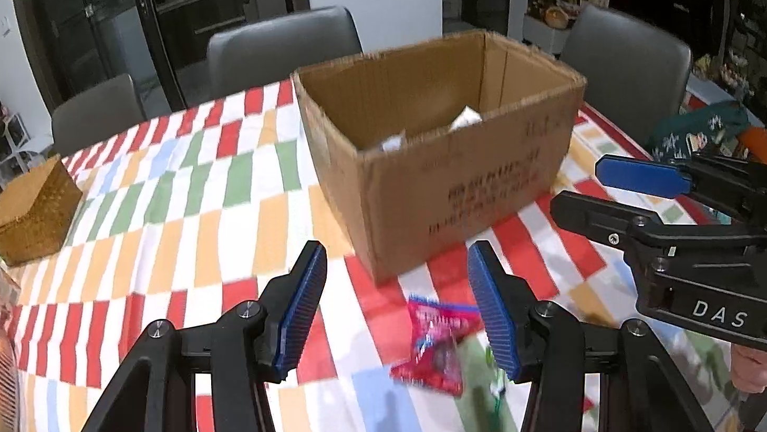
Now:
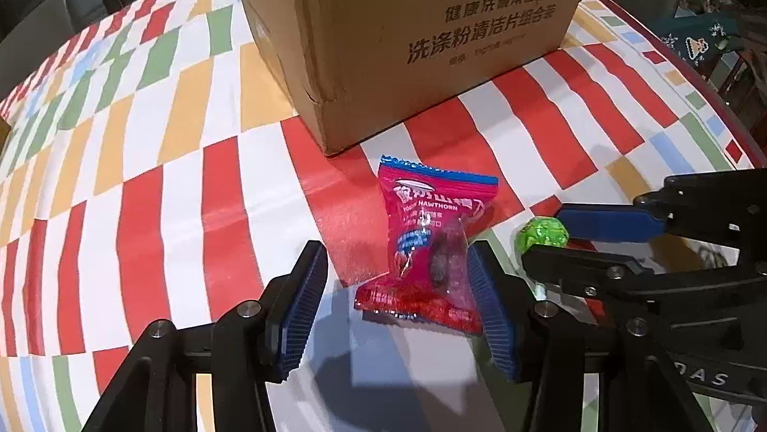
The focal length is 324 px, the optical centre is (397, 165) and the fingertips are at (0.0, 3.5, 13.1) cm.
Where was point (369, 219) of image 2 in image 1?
[400, 327]
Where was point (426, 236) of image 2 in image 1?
[432, 339]
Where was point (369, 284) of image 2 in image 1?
[398, 365]
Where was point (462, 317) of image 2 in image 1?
[450, 385]
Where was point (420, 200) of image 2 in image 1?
[430, 320]
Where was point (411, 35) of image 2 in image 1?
[430, 222]
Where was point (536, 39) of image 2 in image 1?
[528, 191]
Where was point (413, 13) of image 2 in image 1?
[431, 212]
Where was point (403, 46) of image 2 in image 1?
[425, 228]
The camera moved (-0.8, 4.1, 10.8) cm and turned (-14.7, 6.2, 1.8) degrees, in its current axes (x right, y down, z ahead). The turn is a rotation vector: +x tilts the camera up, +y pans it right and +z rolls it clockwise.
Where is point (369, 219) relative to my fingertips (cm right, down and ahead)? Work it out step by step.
In image 1: (400, 327)
Lens distortion: too large to triangulate
Depth ≈ 16.4 cm
Right of the camera = (x - centre x) × depth / focal length = (369 - 397) × 16.4 / 324 = -1.4 cm
Down from the camera = (y - centre y) × depth / focal length = (219 - 165) × 16.4 / 324 = 2.7 cm
Offset = (right, down, depth) - fingertips = (-1.4, 2.7, 16.4) - (0.0, 3.5, 13.1) = (-1.4, -0.8, 3.3) cm
Is that point where the fingertips would close? no
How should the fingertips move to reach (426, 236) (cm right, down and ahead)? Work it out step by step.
In image 1: (432, 339)
Lens distortion: too large to triangulate
Depth ≈ 12.6 cm
Right of the camera = (x - centre x) × depth / focal length = (426 - 397) × 12.6 / 324 = 1.1 cm
Down from the camera = (y - centre y) × depth / focal length = (236 - 165) × 12.6 / 324 = 2.8 cm
Offset = (right, down, depth) - fingertips = (1.1, 2.8, 12.6) - (0.0, 3.5, 13.1) = (1.1, -0.7, -0.5) cm
Is that point where the fingertips would close? yes
